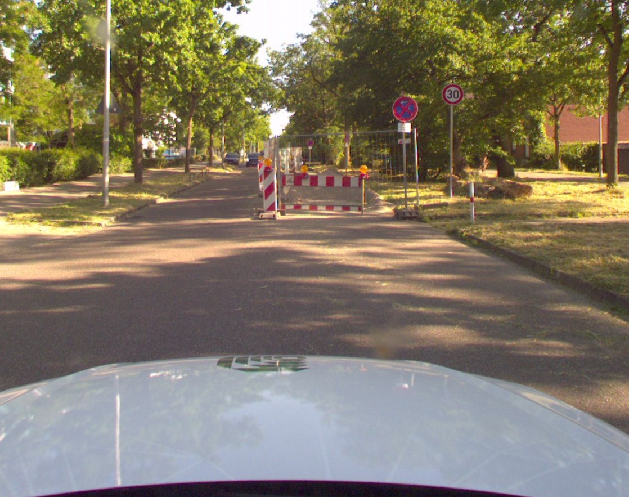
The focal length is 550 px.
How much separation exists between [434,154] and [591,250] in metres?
19.1

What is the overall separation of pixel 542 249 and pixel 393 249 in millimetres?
2083

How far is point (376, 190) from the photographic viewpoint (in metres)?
20.0

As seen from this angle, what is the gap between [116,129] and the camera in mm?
36548

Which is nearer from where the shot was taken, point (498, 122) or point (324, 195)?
point (324, 195)

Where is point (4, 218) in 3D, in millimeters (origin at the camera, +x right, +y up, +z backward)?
(-7457, 665, -12409)

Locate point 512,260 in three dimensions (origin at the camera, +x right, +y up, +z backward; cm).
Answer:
(274, -11, -829)

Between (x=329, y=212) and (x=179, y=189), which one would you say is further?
(x=179, y=189)

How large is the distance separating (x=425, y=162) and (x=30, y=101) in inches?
1838

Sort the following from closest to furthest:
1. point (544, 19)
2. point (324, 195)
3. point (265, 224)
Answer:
point (265, 224) < point (324, 195) < point (544, 19)

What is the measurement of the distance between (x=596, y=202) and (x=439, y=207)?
4240 millimetres

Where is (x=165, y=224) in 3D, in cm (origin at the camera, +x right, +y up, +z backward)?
(-346, 52, -1227)

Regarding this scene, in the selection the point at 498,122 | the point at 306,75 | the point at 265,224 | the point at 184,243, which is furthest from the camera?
the point at 306,75

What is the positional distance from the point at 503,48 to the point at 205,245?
15.8m

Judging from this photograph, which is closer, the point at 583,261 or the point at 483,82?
the point at 583,261

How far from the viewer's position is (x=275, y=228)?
11.0 m

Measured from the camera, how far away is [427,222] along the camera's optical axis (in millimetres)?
12517

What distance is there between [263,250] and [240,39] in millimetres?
28559

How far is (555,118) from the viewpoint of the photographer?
35639 millimetres

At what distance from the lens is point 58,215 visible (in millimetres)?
12802

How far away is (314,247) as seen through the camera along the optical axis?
29.3 ft

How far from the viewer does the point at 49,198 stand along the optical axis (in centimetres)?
1730

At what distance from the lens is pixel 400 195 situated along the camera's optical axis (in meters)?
17.7
